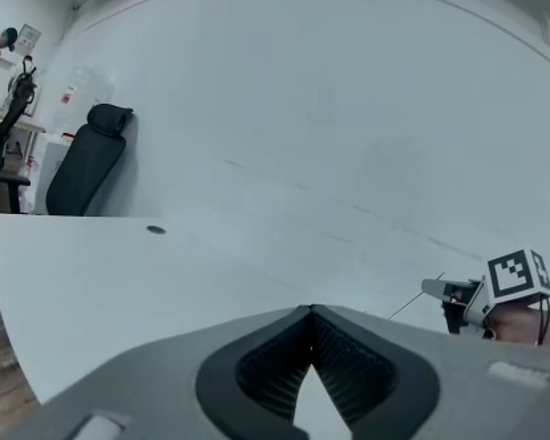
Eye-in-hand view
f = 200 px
the spot at pixel x=279, y=130 or the spot at pixel x=191, y=214 nearer to camera
A) the spot at pixel x=279, y=130
B) the spot at pixel x=191, y=214
Answer:
A)
Measure the spot at pixel x=331, y=293 to the spot at pixel x=274, y=69, straight line.
A) 1.726 meters
B) 0.851 meters
Answer:
B)
Hey, which is nearer the camera, the spot at pixel x=144, y=285 or the spot at pixel x=273, y=281?
A) the spot at pixel x=144, y=285
B) the spot at pixel x=273, y=281
Answer:
A)
Estimate the distance between the camera and the spot at pixel x=331, y=293.
A) 0.303 meters
B) 0.615 meters
C) 0.150 meters
Answer:
B)
How much distance separates the camera from the spot at pixel x=274, y=69?
A) 0.999 meters
B) 1.479 meters
C) 2.191 meters
D) 0.674 meters
Answer:
D)
